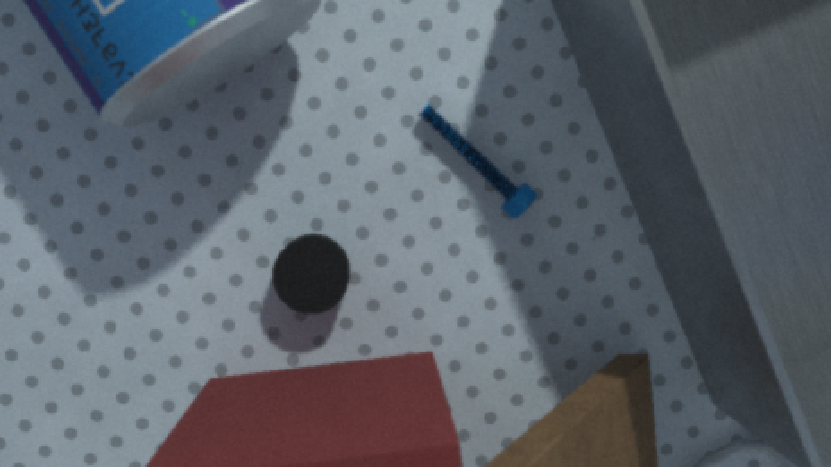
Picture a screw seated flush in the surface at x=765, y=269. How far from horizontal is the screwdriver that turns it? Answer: 90 deg
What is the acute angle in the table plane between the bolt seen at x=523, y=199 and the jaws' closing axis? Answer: 43 deg
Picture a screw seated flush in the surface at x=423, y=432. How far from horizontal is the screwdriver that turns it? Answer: 0 deg
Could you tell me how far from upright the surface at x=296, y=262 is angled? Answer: 90 deg
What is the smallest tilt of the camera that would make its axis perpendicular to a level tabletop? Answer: 5 deg
